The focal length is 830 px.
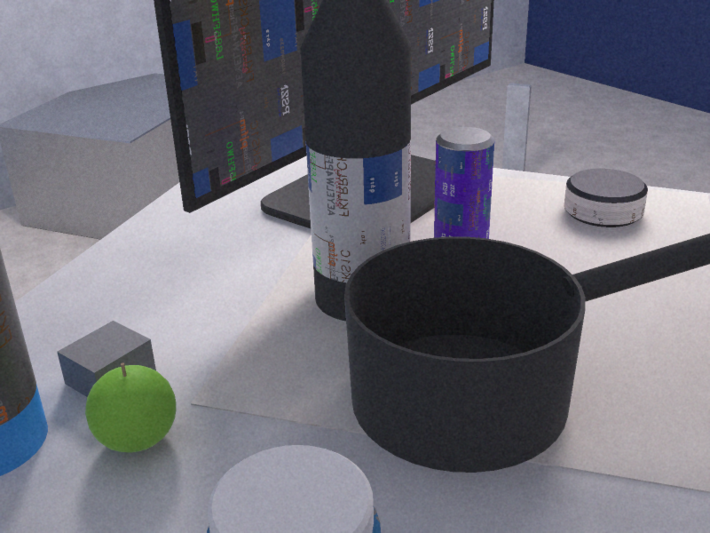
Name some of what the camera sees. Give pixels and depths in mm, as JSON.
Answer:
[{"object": "pot", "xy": [477, 322], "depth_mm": 698}, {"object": "can", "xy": [605, 197], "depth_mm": 866}, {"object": "block", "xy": [103, 355], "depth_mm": 649}]

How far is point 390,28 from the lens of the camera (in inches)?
24.87

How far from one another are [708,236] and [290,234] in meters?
0.430

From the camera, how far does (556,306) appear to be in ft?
2.085

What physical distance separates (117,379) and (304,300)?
230mm

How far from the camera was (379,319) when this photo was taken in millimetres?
670

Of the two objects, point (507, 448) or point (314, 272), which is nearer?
point (507, 448)

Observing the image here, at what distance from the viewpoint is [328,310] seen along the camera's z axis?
74.4 cm

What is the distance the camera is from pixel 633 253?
0.831 m

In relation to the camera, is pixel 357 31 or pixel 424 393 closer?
pixel 424 393

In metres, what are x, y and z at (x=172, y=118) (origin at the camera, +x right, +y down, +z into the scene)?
(-0.154, -0.125, 0.701)

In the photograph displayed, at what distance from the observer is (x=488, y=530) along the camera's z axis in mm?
526

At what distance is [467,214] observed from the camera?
2.513 ft

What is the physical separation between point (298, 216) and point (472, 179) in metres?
0.228

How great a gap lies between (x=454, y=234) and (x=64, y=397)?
0.370 meters

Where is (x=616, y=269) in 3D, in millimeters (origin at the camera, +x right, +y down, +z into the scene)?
(191, 2, 607)

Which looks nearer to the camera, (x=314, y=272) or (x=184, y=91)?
(x=184, y=91)

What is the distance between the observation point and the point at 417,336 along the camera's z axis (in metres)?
0.703
